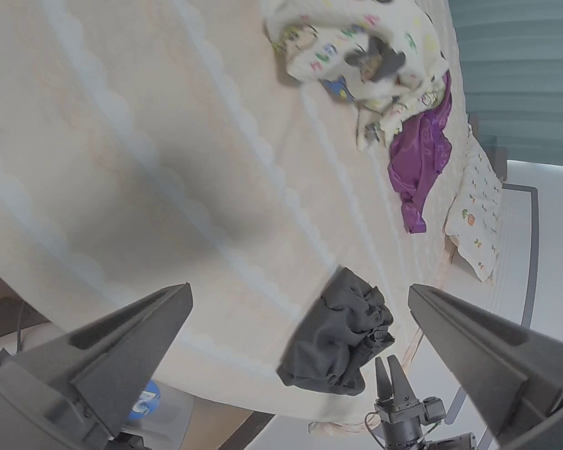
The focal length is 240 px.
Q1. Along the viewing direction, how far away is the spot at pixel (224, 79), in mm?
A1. 153 mm

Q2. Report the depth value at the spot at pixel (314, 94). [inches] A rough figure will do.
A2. 9 in

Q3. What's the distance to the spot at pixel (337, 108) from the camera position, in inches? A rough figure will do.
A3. 10 in

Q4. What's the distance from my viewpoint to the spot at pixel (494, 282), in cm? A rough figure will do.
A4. 84 cm

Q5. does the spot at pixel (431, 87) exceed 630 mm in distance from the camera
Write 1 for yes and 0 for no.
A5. 0

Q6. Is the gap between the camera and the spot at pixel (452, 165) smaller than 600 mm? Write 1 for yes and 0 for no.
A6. 0

